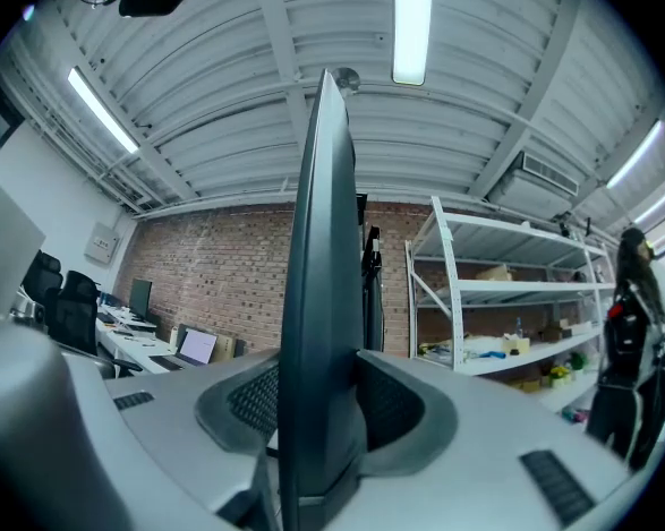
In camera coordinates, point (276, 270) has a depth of 1.59 m.
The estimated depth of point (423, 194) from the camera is 1.62 m.
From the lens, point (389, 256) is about 1.54 m away.
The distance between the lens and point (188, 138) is 1.32 m.
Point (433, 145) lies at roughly 1.38 m from the camera.
